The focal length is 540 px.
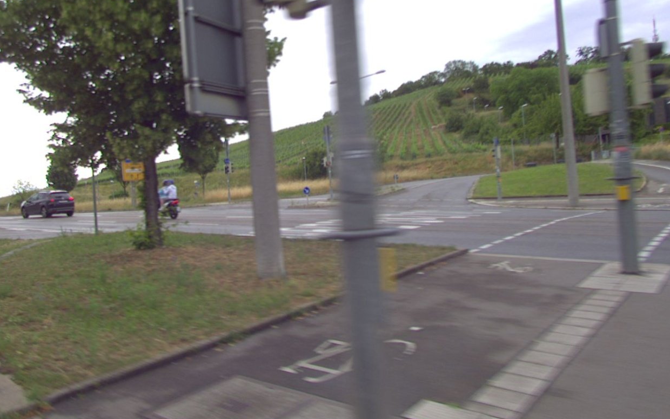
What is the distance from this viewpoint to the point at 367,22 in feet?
7.50

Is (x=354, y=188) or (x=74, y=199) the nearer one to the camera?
(x=354, y=188)

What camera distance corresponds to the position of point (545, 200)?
25822 mm

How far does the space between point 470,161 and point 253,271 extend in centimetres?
6402

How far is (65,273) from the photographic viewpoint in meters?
8.14

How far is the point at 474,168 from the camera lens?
6740 cm

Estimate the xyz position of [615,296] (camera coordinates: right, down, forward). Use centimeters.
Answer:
(296, 90, 623)

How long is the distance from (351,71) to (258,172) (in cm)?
544

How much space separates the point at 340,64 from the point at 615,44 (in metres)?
6.73

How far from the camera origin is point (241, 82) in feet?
25.5

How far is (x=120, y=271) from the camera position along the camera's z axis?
27.2 feet

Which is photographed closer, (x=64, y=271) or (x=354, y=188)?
(x=354, y=188)

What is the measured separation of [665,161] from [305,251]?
36.6 metres

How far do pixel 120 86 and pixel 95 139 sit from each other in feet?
4.58

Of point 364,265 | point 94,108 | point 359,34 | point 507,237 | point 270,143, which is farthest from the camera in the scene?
point 507,237

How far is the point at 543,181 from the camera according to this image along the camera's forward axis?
34.4 m

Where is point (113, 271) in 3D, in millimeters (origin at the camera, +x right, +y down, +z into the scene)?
(-3502, 963, 8204)

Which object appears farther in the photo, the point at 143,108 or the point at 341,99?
the point at 143,108

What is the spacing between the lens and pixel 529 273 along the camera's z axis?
7677mm

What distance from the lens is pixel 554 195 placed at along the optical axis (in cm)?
2817

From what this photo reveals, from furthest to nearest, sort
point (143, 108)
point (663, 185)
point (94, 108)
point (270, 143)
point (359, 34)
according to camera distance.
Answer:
1. point (663, 185)
2. point (94, 108)
3. point (143, 108)
4. point (270, 143)
5. point (359, 34)

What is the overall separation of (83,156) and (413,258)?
6.58m

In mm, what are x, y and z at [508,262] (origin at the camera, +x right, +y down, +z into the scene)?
(2564, 765, 8499)
